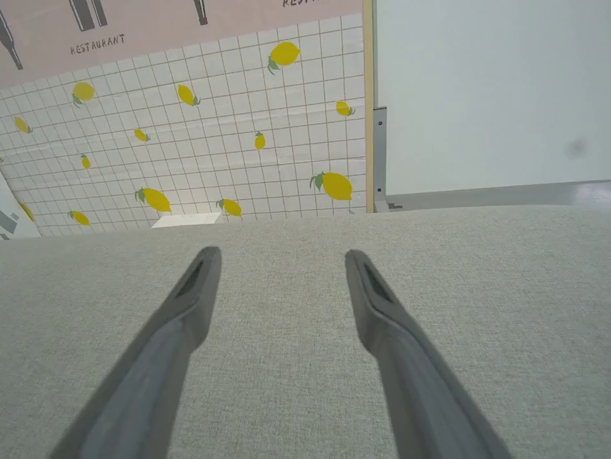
Q: Less than 330 mm from the camera: is that where the pink panel at pixel 151,32 is?
A: No
Q: From the camera, how far is the point at 299,327?
A: 255 mm
Q: How far into the scene is the point at 24,310, counting from the camera?
A: 303 mm
Q: Work out how far the point at 379,203 is from the camera's viewpoint.
A: 1076 mm
Q: Out of the point at 589,344 and the point at 391,321, which one is the farther away?
A: The point at 589,344
Q: What's the distance to the point at 330,319 from the camera position?
A: 262 mm
Q: Let me know the depth of the point at 104,359.
A: 240 mm
